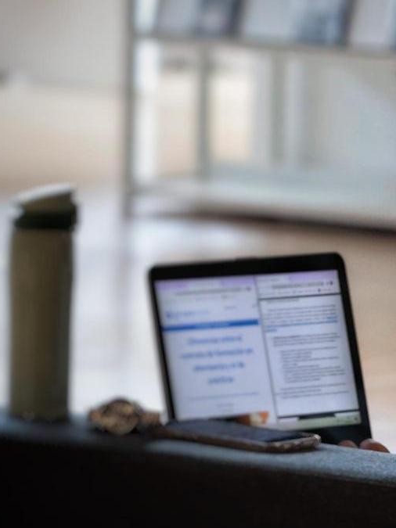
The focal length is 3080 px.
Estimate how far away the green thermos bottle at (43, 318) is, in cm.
344.6
